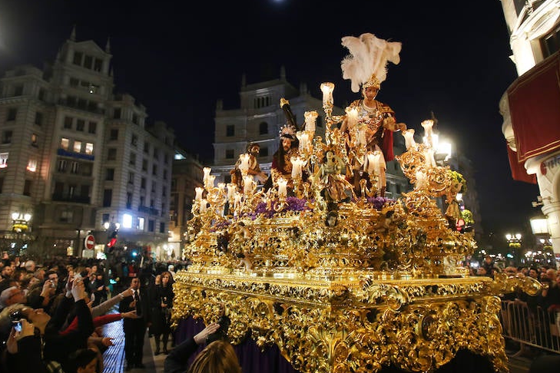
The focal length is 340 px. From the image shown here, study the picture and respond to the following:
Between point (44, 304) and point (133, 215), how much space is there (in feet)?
126

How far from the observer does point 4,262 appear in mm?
14116

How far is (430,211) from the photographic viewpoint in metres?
4.62

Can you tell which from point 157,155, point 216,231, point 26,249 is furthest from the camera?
point 157,155

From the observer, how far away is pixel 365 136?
17.9 feet

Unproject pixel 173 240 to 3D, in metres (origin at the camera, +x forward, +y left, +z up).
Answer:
(52.57, 16.42, -8.30)

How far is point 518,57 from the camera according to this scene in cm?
1231

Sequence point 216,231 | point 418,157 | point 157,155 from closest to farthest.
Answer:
point 418,157 < point 216,231 < point 157,155

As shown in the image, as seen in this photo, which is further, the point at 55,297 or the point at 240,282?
the point at 55,297

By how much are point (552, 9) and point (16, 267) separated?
19.6 metres

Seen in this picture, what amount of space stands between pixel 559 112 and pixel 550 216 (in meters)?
3.73

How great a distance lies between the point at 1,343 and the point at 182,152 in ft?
187

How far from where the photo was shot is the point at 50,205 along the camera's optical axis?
34.6 m

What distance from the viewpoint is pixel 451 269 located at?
15.6 feet

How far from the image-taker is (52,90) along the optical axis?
121ft

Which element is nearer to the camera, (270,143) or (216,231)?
(216,231)

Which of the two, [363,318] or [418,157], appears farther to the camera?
[418,157]

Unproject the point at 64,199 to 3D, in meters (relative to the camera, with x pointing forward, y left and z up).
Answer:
(35.47, 22.80, -1.30)

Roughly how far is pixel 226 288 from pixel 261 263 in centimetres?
63

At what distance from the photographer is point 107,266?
59.2 ft

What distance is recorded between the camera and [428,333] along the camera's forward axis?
3662mm

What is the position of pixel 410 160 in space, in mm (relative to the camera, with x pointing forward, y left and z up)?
(5139, -1973, 397)

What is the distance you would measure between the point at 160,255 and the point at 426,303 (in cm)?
4778
